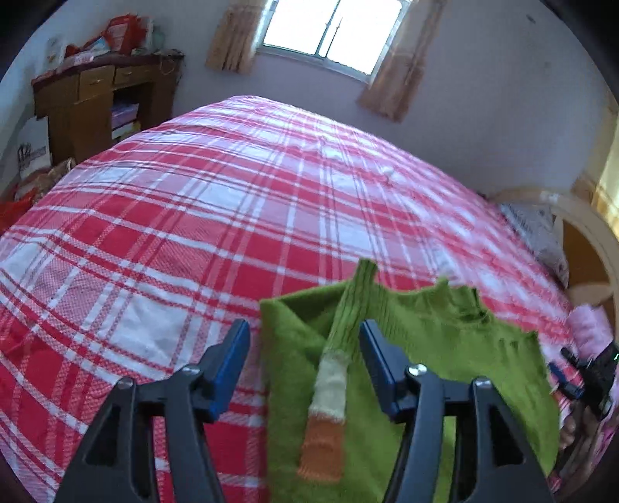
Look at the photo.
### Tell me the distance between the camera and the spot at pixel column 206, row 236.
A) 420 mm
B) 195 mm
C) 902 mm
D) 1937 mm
B)

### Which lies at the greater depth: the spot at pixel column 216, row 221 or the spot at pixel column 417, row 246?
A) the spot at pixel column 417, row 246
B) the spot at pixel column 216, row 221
A)

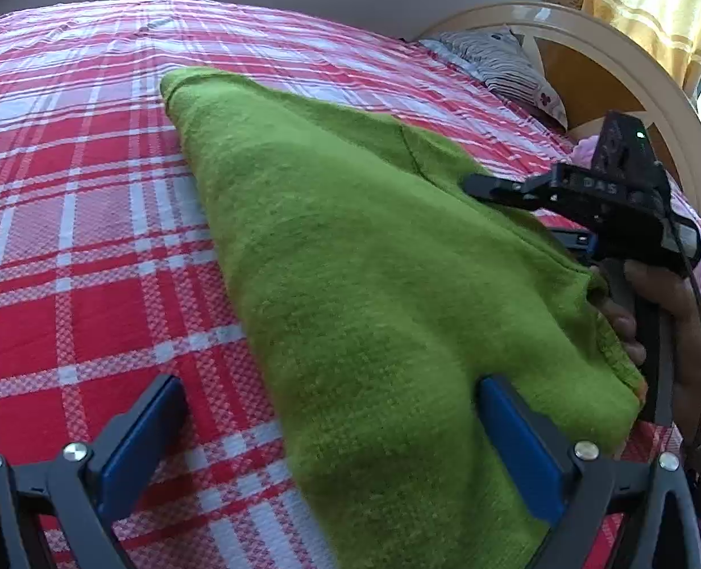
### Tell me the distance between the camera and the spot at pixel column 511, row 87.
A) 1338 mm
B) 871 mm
B)

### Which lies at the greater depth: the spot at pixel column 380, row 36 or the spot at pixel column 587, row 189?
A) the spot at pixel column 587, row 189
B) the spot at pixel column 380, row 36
B)

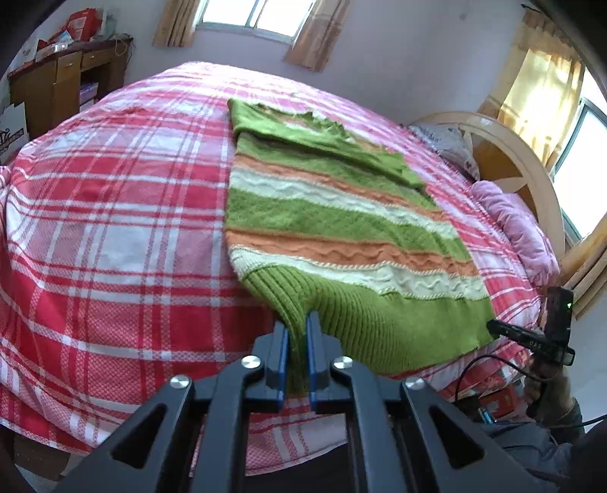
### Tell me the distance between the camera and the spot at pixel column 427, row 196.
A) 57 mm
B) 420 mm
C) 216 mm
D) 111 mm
B)

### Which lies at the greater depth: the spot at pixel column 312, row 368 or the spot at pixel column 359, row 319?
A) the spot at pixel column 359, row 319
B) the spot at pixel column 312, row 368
A)

